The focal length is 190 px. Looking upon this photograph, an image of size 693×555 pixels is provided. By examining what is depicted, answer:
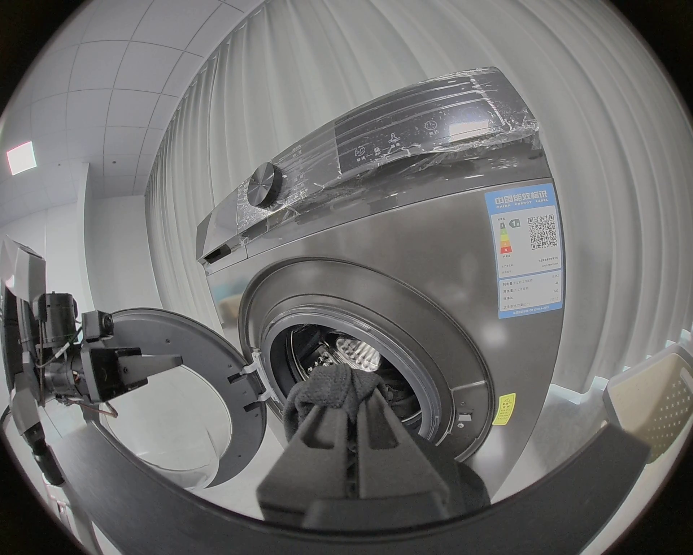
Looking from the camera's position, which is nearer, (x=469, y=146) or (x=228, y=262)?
(x=469, y=146)

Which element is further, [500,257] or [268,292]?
[268,292]

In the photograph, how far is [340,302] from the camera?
0.737 feet

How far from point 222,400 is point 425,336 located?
1.304ft

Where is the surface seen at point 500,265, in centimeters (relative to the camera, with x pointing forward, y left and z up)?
(13.0, -12.8, 1.0)

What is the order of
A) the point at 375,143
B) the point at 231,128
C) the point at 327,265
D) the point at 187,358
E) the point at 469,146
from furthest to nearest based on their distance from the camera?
the point at 231,128, the point at 187,358, the point at 327,265, the point at 375,143, the point at 469,146

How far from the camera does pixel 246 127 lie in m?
0.739

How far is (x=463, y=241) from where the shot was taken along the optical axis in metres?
0.140

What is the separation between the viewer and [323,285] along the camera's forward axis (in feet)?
0.749

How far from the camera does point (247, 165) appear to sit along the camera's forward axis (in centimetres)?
77.5

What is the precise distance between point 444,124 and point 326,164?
11.8 cm

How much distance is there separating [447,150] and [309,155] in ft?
0.466

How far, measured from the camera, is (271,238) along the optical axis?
0.235 metres

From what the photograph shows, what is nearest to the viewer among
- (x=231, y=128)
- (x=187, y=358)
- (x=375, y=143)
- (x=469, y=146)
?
(x=469, y=146)

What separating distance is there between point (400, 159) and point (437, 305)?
13.4 cm

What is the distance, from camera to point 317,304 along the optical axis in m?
0.242

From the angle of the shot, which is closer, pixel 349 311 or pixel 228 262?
pixel 349 311

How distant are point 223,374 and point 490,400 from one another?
0.432 m

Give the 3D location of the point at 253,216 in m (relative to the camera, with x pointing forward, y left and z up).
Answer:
(0.235, 0.128, 0.082)

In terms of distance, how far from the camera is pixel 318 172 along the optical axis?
0.179 metres

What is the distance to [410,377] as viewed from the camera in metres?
0.196

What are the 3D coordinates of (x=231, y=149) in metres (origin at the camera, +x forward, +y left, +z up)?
(0.805, 0.633, 0.704)

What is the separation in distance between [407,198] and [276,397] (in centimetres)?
44.5
